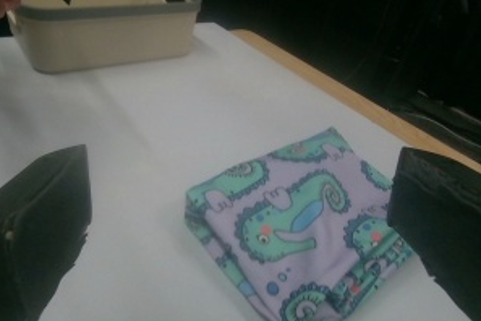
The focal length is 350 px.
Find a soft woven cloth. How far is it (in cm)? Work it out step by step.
Position in the image: (285, 214)
Endpoints: (249, 161), (366, 295)
Size in pixels = √((366 - 249)² + (295 - 161)²) = 178 px
Real size ≈ 13.7 cm
Depth = focal length · real size / size in pixels = 350 · 13.7 / 178 = 26.9 cm
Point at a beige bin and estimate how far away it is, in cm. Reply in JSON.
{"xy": [127, 21], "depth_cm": 47.8}
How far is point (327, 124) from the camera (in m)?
0.47
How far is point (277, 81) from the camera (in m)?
0.55
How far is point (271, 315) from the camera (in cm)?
22.6
